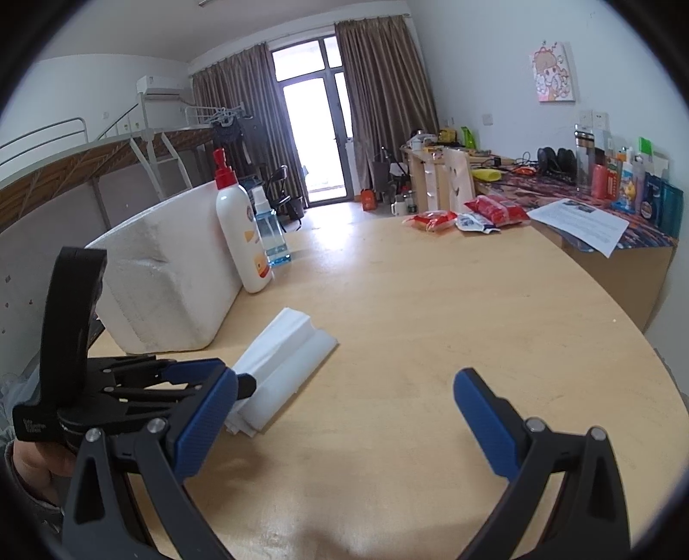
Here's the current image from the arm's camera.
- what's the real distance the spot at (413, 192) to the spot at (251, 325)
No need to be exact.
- The distance is about 255 cm.
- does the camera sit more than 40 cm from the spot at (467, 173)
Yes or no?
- yes
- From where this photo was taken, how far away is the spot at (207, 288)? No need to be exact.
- I'd estimate 27 cm.
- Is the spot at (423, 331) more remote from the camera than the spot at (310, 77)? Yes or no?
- no
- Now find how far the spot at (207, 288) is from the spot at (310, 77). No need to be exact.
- Roughly 384 cm.
